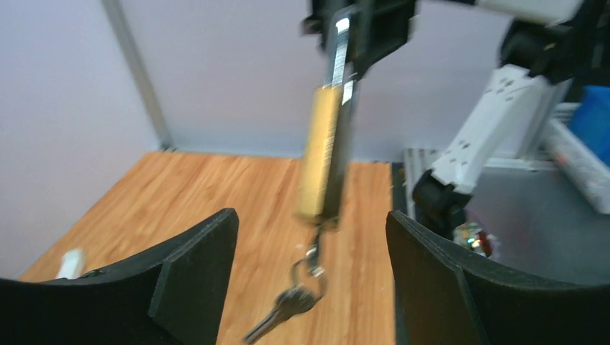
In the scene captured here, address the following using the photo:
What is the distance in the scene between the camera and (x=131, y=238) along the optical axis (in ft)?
2.139

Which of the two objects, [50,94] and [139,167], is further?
[139,167]

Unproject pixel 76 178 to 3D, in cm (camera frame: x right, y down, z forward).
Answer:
(-53.6, 0.7, 70.3)

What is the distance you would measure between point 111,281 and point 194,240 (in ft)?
0.129

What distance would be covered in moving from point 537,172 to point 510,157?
7.0 centimetres

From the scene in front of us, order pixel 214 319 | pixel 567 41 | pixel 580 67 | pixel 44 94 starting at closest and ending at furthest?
1. pixel 214 319
2. pixel 567 41
3. pixel 580 67
4. pixel 44 94

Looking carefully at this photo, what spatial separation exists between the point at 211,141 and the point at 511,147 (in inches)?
32.88

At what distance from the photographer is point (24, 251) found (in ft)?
1.989

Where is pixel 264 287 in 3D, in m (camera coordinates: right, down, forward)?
(-0.081, 0.196, 0.546)

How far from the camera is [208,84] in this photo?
84.0 centimetres

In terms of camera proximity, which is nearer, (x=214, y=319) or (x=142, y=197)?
(x=214, y=319)

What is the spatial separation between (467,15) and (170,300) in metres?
0.757

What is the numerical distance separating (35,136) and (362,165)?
712 millimetres

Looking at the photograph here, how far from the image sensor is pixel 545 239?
0.582 metres

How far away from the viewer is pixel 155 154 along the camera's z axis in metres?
0.912

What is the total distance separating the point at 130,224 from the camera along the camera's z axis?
686mm

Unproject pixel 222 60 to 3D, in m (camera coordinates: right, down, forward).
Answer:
(-0.225, -0.294, 0.791)

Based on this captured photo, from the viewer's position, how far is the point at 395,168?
31.59 inches

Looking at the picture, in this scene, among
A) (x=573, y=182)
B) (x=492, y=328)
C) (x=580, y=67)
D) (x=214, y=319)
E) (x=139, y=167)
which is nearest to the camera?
(x=492, y=328)

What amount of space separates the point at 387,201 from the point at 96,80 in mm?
741

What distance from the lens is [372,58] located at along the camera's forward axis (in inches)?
6.89

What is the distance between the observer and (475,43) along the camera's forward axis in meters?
0.667
